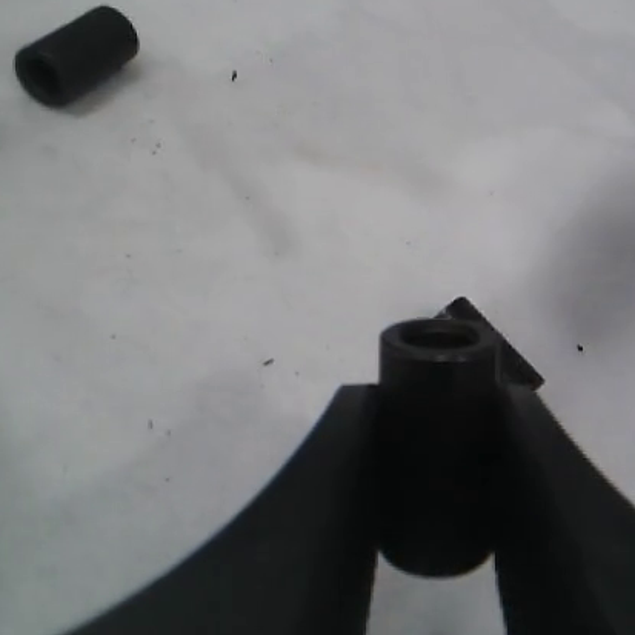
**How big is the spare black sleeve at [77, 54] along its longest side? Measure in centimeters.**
Around 3.7 centimeters, longest side.

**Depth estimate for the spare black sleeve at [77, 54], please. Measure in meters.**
Estimated at 0.216 meters.

